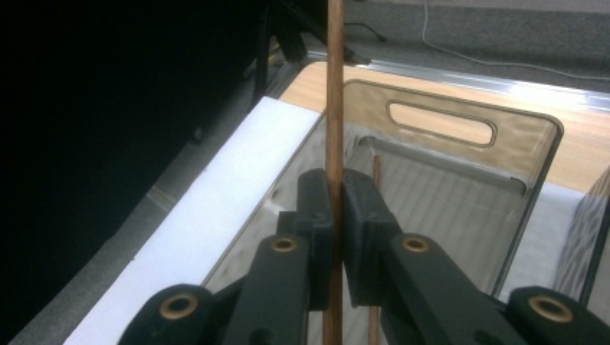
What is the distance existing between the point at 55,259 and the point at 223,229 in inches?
42.41

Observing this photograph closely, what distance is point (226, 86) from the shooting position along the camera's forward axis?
4.721ft

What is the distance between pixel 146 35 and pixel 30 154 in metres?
0.482

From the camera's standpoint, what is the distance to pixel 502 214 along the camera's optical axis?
237 mm

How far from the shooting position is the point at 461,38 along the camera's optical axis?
1.275 m

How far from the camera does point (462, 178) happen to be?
0.263 m

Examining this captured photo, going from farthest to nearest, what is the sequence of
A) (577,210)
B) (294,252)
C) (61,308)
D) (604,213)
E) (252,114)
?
(61,308)
(252,114)
(577,210)
(604,213)
(294,252)

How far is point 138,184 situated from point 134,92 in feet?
1.188

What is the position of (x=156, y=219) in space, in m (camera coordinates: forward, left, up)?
(1.330, 0.634, -0.199)

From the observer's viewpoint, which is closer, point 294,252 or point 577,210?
point 294,252

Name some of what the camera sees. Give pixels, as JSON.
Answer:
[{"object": "wooden chopstick", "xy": [334, 108]}]

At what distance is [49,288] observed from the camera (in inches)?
42.25

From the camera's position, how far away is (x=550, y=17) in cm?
117.4

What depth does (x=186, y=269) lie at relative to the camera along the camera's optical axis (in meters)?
0.310

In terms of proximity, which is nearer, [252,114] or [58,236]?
[252,114]

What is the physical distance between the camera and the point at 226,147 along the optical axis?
0.384 metres

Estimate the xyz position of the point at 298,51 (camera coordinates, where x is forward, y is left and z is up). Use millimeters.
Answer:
(1451, 28, 566)

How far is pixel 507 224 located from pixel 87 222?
48.79 inches
